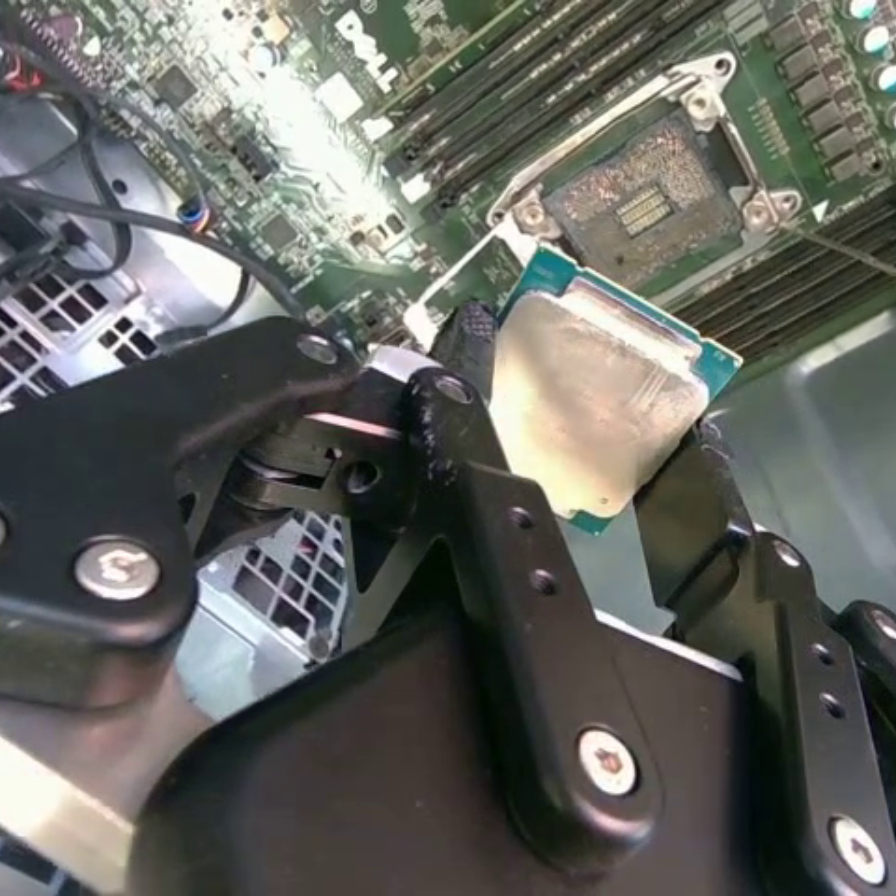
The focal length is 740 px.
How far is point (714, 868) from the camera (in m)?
0.07
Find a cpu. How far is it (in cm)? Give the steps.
Position in the image: (605, 417)
Edge pixels: (496, 344), (672, 449)
Size in pixels = √((672 - 496)² + (449 - 344)²) = 205 px
Real size ≈ 4.1 cm
Depth = focal length · real size / size in pixels = 740 · 4.1 / 205 = 14.8 cm
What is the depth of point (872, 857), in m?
0.07
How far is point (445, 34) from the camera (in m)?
0.25
